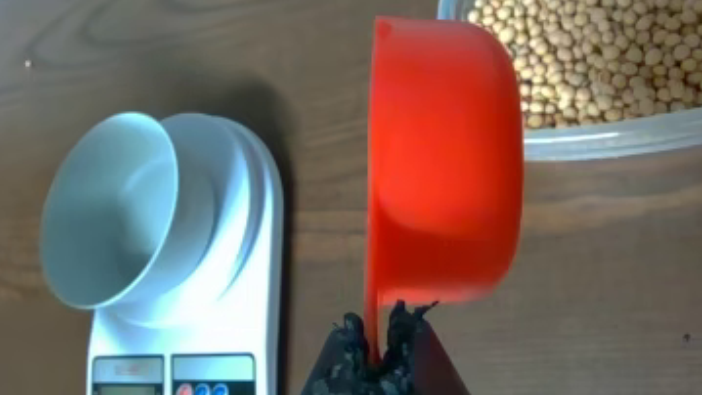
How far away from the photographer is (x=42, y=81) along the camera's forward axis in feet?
2.01

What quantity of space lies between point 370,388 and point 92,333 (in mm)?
413

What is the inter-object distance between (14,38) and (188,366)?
1.512 feet

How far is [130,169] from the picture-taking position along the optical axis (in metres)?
0.43

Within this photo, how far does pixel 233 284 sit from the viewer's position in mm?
389

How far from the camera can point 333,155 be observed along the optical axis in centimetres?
40.7

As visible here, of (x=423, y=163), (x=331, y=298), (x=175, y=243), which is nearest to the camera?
(x=423, y=163)

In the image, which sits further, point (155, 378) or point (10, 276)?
point (10, 276)

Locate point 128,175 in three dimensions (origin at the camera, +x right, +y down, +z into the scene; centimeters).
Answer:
(-15.1, -1.6, 43.2)

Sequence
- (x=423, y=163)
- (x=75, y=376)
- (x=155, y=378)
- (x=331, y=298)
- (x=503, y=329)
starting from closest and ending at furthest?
1. (x=423, y=163)
2. (x=503, y=329)
3. (x=331, y=298)
4. (x=155, y=378)
5. (x=75, y=376)

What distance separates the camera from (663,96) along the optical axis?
0.850ft

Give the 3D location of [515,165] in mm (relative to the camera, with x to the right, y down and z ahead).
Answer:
(25, -5, 97)

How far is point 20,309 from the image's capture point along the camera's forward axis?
53.2 cm

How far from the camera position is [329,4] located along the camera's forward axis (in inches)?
17.45

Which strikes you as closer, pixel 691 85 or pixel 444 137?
pixel 444 137

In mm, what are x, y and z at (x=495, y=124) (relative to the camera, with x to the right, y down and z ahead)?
(22, -11, 96)

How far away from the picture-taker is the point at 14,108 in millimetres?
622

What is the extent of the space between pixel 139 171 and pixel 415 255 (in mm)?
370

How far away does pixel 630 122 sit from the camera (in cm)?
24.8

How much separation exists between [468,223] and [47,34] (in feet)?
2.12

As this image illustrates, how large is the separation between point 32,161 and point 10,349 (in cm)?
16.7

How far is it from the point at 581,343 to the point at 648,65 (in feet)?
0.43

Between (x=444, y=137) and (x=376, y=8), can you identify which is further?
(x=376, y=8)
